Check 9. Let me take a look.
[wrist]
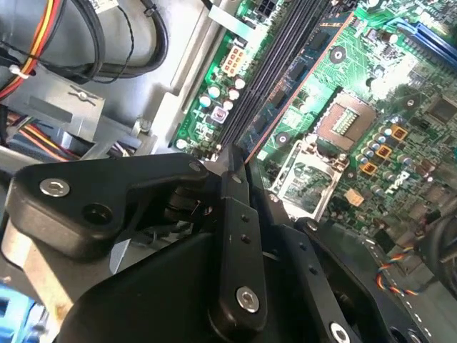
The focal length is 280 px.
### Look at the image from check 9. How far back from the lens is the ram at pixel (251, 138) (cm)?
about 15.4 centimetres

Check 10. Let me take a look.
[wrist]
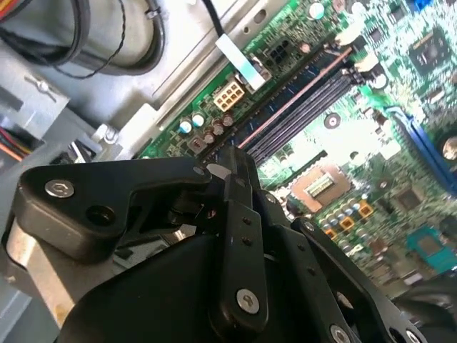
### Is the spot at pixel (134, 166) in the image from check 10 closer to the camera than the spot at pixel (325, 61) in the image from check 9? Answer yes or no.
yes

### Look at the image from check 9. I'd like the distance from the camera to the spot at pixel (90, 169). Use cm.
about 8.1 centimetres

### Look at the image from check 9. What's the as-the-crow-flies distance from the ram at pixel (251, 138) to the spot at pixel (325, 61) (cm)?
about 10.4 centimetres

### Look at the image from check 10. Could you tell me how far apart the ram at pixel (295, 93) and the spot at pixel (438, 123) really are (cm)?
about 12.5 centimetres

